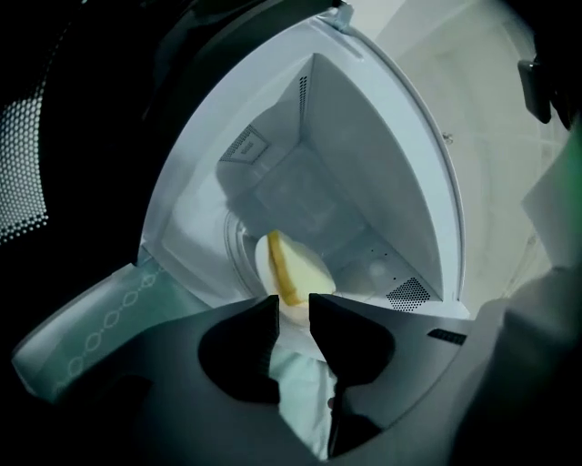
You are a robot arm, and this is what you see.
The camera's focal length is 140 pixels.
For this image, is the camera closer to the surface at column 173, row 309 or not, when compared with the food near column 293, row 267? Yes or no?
yes
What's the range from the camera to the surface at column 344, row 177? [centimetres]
Roughly 26.6 cm from the viewpoint.
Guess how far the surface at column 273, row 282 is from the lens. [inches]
It's about 6.2 in away.
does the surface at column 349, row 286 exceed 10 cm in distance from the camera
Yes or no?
yes
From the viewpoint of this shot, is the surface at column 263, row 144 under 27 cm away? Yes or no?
yes
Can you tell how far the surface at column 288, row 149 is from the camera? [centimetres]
About 26.7 cm.
